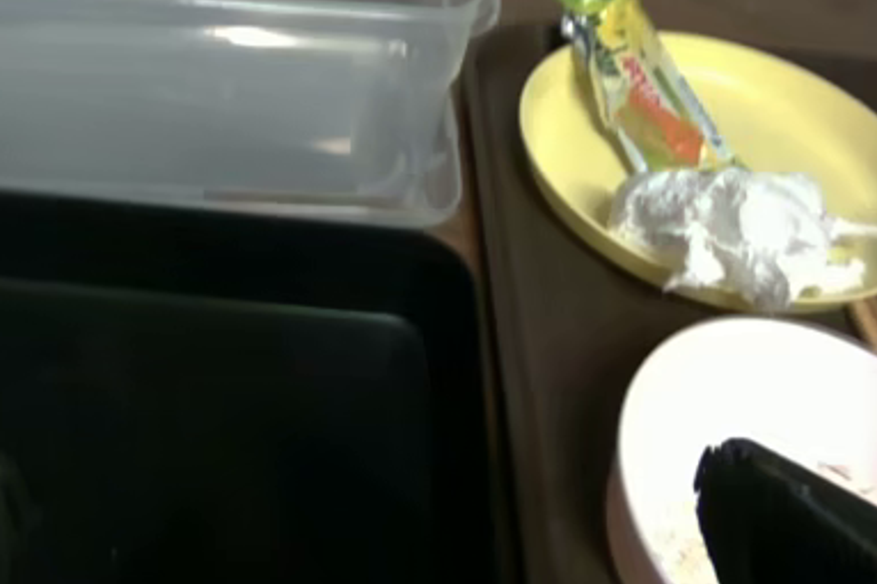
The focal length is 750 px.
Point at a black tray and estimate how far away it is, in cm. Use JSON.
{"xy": [209, 365], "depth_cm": 26.7}
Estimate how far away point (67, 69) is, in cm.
27.5
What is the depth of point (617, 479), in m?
0.213
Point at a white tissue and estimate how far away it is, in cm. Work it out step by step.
Position in the image: (733, 225)
Edges: (613, 225), (831, 247)
Apparent size = sqrt((831 - 613)^2 + (247 - 225)^2) = 219 px
Physical size: about 8.1 cm
Depth = focal length * physical size / apparent size = 750 * 8.1 / 219 = 27.7 cm
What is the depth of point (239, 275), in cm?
28.1
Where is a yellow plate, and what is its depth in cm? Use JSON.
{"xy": [795, 127], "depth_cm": 37.6}
